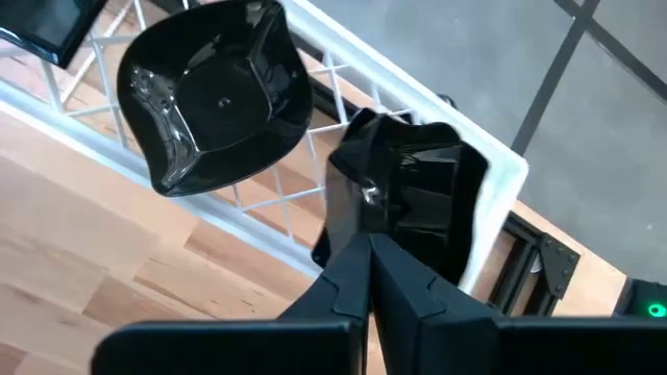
From the viewpoint of someone looking back toward the camera, is the wavy-edged glossy black dish @ x=214, y=99 on their left or right?
[A] right
[B] left
-> A
Within the frame, could more equal-width items be lined up side by side to the left of the wavy-edged glossy black dish @ x=214, y=99 than to its right?
[A] no
[B] yes
-> A
